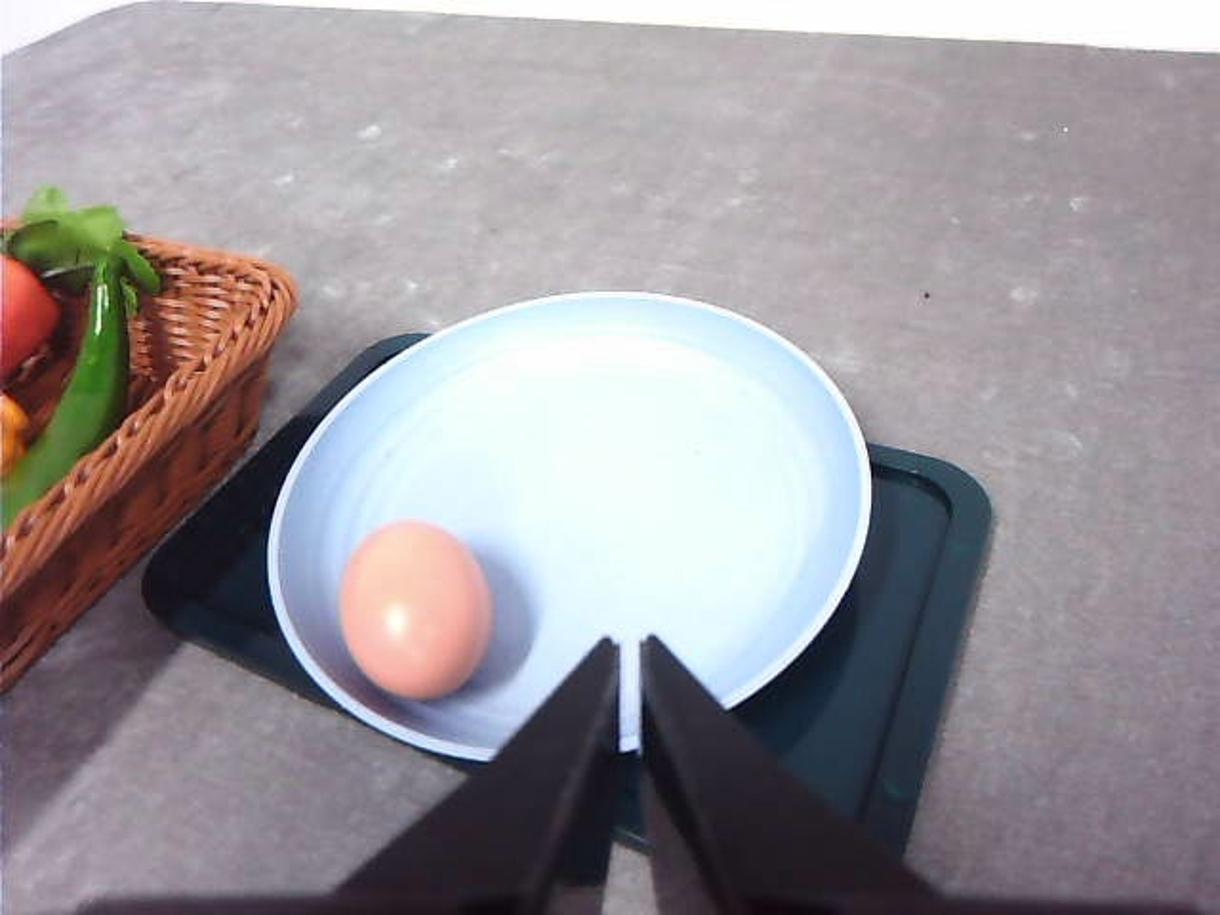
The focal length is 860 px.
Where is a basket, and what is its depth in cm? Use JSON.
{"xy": [176, 342], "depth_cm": 36.9}
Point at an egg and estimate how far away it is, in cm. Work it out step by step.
Location: (412, 591)
Opposite edges: (415, 521), (415, 698)
Size in the image = 698 - 521 = 177 px
Actual size ≈ 5.2 cm
Depth = focal length · actual size / size in the image = 860 · 5.2 / 177 = 25.3 cm
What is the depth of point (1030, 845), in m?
0.223
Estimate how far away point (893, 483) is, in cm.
30.6
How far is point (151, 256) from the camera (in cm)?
35.3
